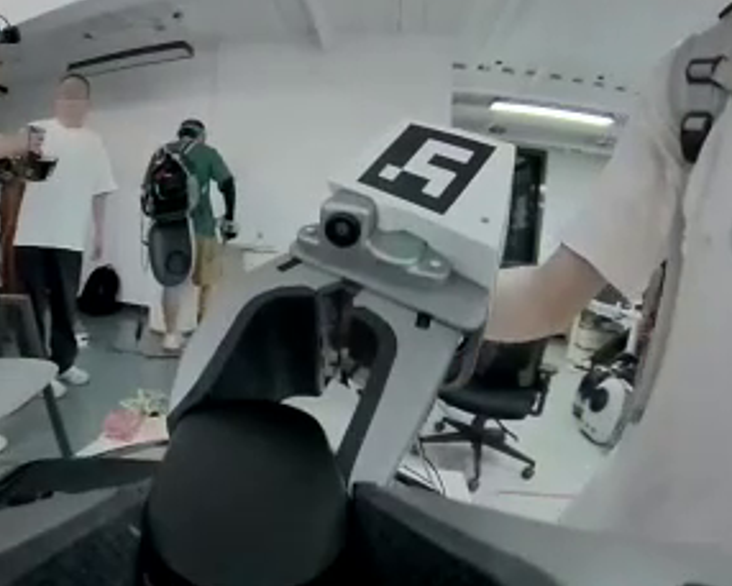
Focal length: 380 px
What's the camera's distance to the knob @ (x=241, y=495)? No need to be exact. Along the camera's viewing axis, the knob @ (x=241, y=495) is 0.1 metres out.
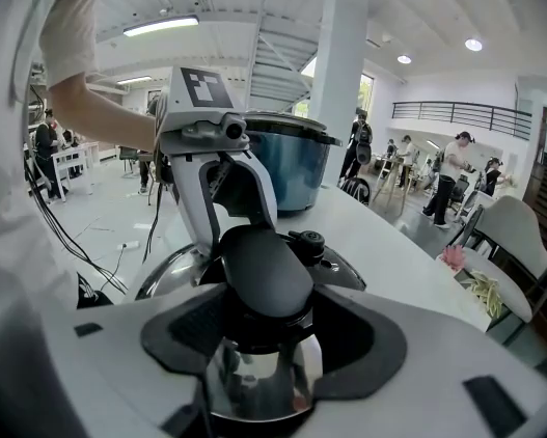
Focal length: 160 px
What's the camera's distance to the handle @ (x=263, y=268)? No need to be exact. Along the camera's viewing axis, the handle @ (x=263, y=268) is 0.1 metres out.
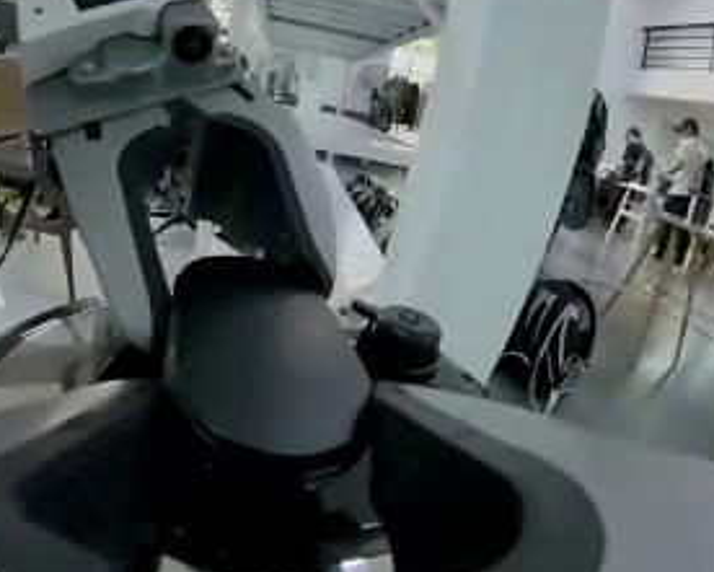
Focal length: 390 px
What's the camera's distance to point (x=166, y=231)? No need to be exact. Along the camera's viewing axis, point (x=166, y=231) is 2.5 metres out.
